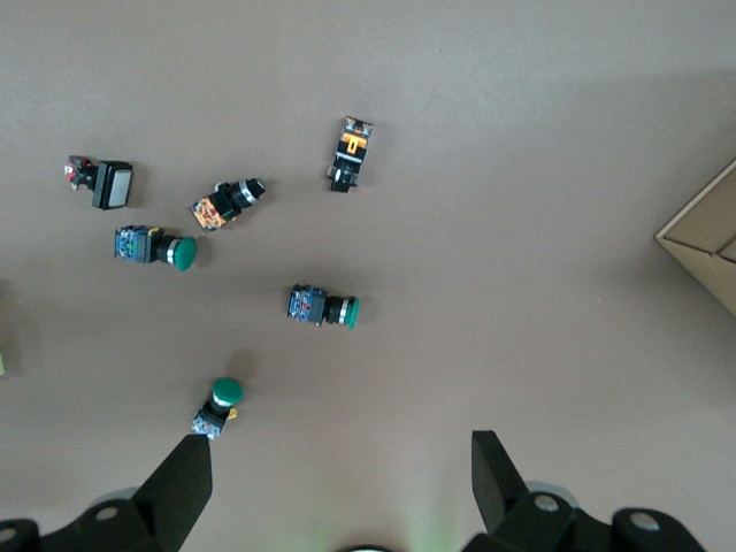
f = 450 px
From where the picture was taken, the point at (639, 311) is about 0.535 metres away.
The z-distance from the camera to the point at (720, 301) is 0.531 metres.
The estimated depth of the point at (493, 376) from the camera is 0.563 metres.
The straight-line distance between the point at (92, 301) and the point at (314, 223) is 0.287 metres.
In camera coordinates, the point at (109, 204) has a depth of 0.467 metres.
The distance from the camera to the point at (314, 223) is 0.501 metres.
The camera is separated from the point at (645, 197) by 0.492 metres.
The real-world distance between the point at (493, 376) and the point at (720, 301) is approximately 0.284 metres.
